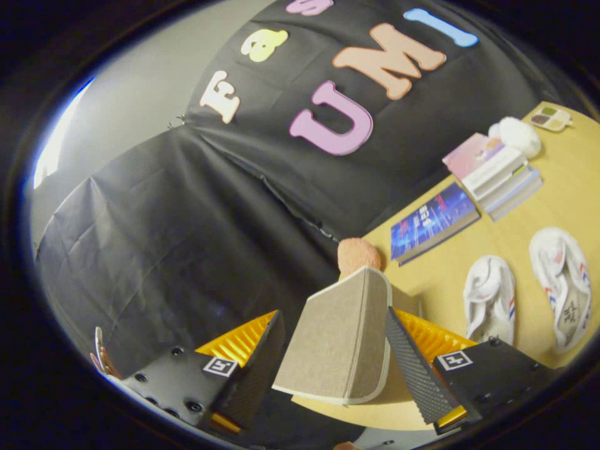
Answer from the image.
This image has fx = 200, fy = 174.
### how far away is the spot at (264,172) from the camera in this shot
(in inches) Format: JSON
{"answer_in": 38.5}

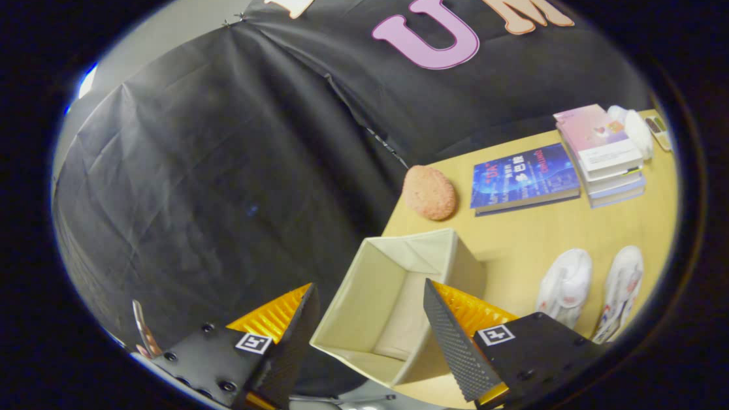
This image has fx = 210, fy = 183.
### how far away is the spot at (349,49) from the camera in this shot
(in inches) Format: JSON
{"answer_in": 23.3}

